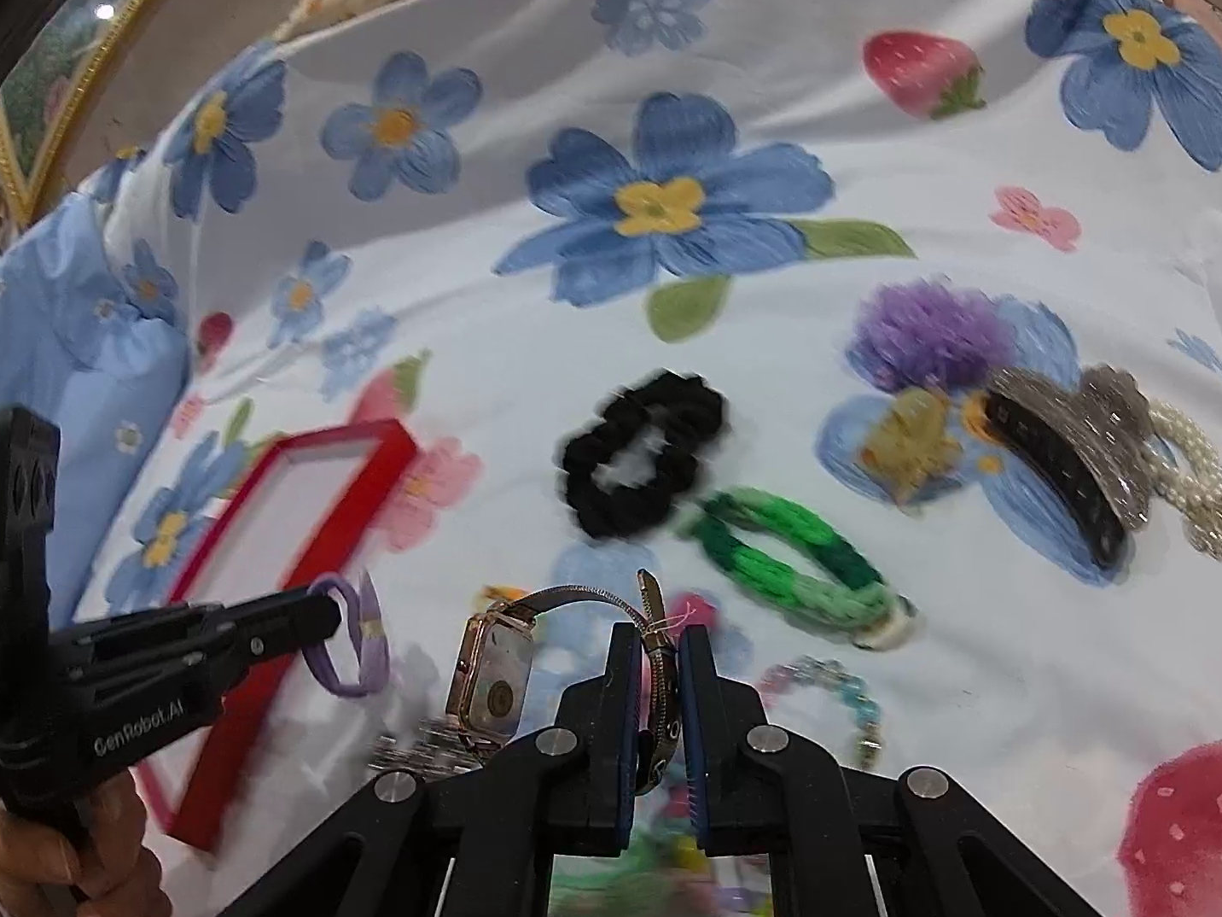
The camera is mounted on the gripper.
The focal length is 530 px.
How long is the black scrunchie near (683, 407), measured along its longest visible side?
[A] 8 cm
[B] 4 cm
A

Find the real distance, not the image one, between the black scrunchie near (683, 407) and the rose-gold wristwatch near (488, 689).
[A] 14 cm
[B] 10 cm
A

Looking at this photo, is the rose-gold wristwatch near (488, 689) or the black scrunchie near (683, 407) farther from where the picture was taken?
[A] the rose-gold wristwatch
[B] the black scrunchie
B

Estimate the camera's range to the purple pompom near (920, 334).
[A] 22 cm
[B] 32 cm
A

